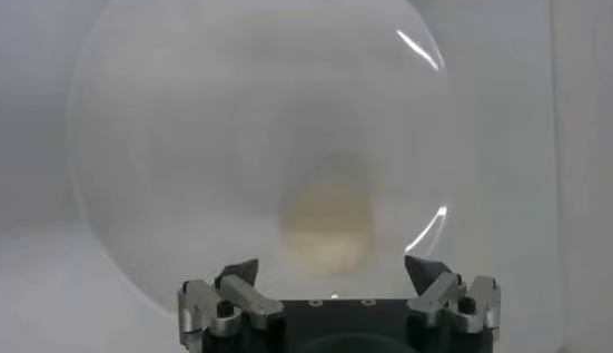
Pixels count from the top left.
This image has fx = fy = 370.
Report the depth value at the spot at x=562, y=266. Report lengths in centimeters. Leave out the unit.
39.8
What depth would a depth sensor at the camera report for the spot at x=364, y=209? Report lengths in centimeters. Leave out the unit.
32.3
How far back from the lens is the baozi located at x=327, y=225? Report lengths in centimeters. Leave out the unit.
31.4
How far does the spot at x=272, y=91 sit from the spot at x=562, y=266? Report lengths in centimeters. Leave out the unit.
37.1
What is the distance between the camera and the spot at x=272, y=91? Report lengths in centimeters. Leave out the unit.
29.8
